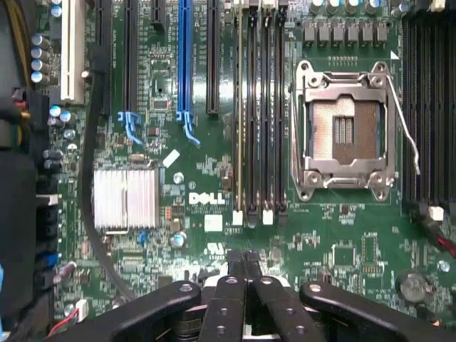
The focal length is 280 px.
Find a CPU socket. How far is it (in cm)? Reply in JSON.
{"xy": [344, 110], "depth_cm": 20.3}
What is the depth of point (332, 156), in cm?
20.3
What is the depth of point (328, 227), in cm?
20.6
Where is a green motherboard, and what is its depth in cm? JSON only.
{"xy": [353, 239], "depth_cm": 20.6}
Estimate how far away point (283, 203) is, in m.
0.202
